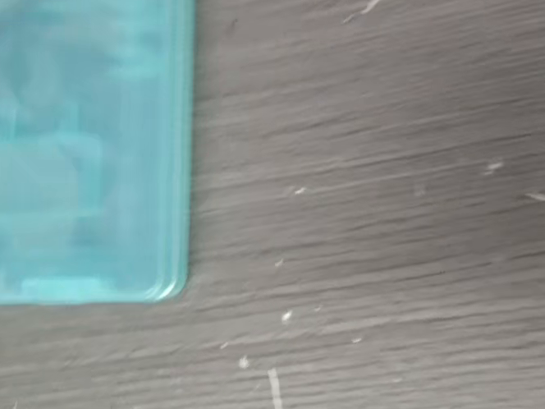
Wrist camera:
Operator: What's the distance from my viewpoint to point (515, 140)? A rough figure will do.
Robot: about 171 millimeters
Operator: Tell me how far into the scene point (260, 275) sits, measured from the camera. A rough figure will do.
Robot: about 209 millimeters
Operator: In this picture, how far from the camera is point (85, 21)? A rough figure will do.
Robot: about 250 millimeters
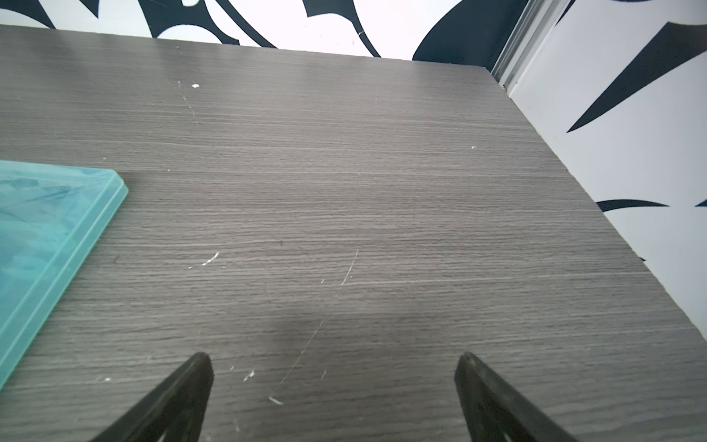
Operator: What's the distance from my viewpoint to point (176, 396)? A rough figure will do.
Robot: about 64 millimeters
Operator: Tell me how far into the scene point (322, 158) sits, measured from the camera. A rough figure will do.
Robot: about 231 millimeters
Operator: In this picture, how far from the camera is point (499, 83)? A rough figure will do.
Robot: about 405 millimeters
